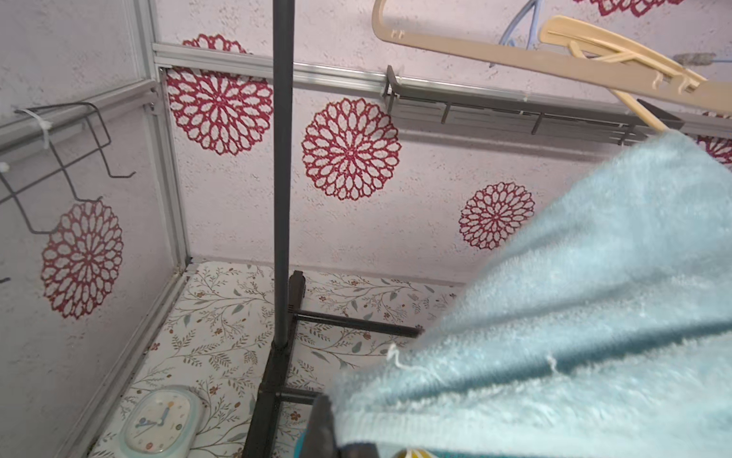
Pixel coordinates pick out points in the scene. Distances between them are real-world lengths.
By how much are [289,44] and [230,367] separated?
47.0cm

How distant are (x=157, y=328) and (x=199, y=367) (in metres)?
0.148

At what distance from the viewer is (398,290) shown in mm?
749

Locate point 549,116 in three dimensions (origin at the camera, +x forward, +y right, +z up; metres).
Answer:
(0.572, 0.309, 0.178)

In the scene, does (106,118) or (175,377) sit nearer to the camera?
(106,118)

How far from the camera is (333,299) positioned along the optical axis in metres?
0.696

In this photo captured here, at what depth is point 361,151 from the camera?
0.704m

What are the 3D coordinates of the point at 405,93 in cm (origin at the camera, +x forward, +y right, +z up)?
(54.7, 6.2, 21.3)

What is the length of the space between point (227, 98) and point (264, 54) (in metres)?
0.111

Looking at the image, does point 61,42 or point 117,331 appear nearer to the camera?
point 61,42

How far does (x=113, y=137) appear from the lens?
46.1 centimetres

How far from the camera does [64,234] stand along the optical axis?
411 mm

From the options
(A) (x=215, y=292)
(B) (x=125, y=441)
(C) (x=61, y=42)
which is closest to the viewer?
(C) (x=61, y=42)

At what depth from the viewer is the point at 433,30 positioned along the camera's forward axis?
0.576 meters

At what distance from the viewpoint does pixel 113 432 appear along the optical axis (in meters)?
0.423

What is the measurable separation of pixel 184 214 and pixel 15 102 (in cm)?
42.7

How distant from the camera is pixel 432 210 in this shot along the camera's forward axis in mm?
767

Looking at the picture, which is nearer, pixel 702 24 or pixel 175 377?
pixel 175 377

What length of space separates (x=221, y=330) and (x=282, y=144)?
1.201 ft

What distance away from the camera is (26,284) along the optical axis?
36.5 cm

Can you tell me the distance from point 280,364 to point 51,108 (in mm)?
439

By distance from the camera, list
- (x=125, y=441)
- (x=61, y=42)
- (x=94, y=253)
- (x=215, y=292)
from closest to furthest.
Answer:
(x=61, y=42) → (x=125, y=441) → (x=94, y=253) → (x=215, y=292)

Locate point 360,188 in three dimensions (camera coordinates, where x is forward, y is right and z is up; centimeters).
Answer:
(74.7, -1.7, 8.8)
